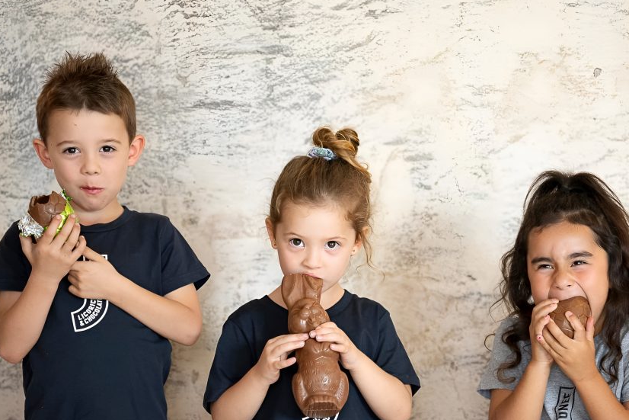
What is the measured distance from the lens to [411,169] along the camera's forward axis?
336cm

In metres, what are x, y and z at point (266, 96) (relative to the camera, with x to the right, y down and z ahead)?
(-0.19, -0.46, 3.40)

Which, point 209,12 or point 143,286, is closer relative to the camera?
point 143,286

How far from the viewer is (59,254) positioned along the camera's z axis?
2.43 meters

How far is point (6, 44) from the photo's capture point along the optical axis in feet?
11.3

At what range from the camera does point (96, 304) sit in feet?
8.43

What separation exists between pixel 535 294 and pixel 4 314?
163 cm

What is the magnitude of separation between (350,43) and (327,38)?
0.10 metres

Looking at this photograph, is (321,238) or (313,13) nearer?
(321,238)

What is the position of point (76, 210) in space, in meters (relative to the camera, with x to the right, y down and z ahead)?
(-0.77, 0.00, 2.69)

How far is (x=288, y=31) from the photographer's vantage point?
339cm

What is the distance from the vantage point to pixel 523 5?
333 cm

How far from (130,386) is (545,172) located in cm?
151

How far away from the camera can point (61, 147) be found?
8.52ft

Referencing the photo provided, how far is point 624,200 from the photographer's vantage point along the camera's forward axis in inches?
130

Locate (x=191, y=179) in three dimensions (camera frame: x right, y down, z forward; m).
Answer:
(-0.50, -0.12, 3.42)

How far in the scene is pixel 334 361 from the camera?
2183mm

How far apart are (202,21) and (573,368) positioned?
2.02 m

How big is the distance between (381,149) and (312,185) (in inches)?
40.3

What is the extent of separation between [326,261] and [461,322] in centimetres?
120

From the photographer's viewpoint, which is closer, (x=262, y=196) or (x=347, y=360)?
(x=347, y=360)
